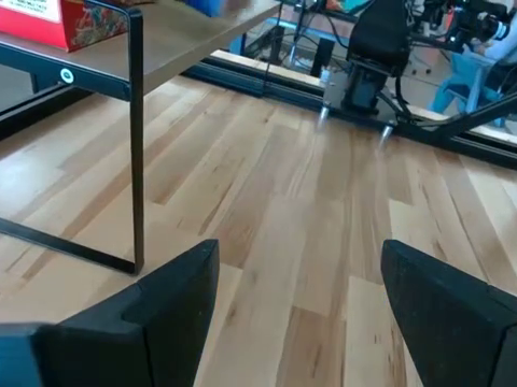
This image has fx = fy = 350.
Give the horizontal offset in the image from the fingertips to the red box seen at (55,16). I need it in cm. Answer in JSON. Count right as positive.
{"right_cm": -12}
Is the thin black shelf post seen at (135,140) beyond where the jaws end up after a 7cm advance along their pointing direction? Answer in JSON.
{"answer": true}
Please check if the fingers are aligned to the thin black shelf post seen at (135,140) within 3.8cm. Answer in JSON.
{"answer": false}
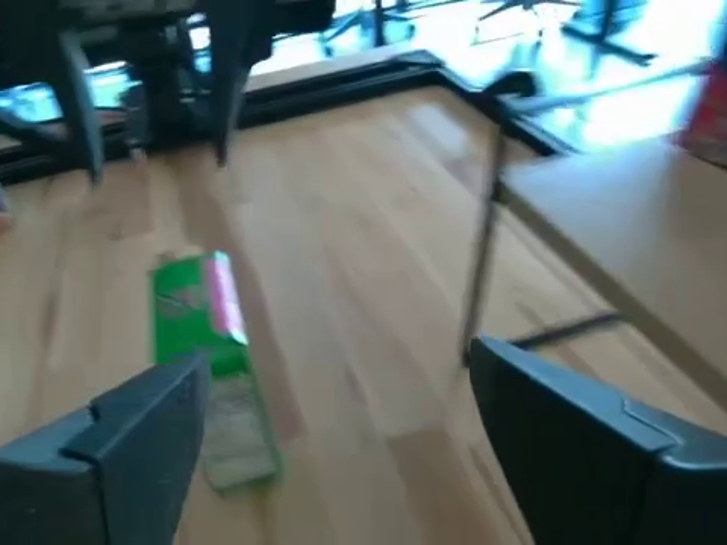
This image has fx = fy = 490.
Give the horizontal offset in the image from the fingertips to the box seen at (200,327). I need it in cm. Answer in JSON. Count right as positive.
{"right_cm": -5}
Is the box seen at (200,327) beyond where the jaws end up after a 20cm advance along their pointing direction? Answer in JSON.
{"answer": false}
